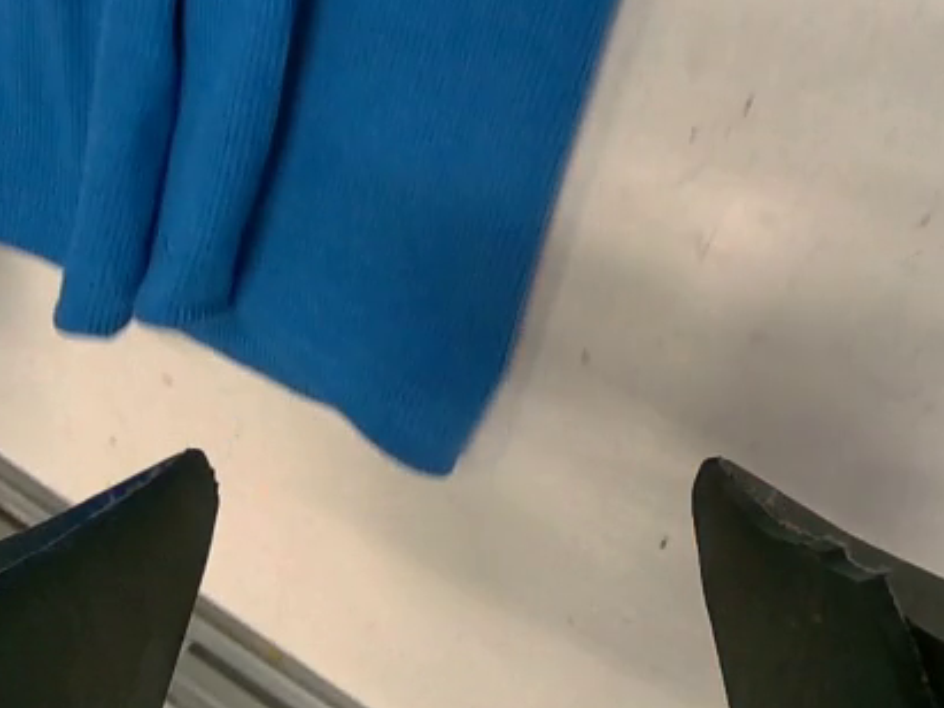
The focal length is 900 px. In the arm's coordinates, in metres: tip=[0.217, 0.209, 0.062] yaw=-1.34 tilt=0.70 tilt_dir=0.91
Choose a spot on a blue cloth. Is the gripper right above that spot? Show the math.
Blue cloth: at (251, 67)
Spot straight below the gripper: (567, 388)
Gap right in the picture ≈ -0.060 m
Gap up in the picture ≈ 0.063 m
Picture right, in the arm's axes = (cos(yaw), sin(yaw)) = (cos(-1.34), sin(-1.34)) = (0.229, -0.973)
Picture up, in the arm's axes = (-sin(yaw), cos(yaw)) = (0.973, 0.229)
Move = gap right × picture right + gap up × picture up = -0.060 × (0.229, -0.973) + 0.063 × (0.973, 0.229) = (0.048, 0.073) m
New position = tip + move = (0.217, 0.209) + (0.048, 0.073) = (0.265, 0.282) m
Distance to move = √(0.048² + 0.073²) = 0.087 m
Lined up (within 0.02 m)? 0.087 ≥ 0.02, so no
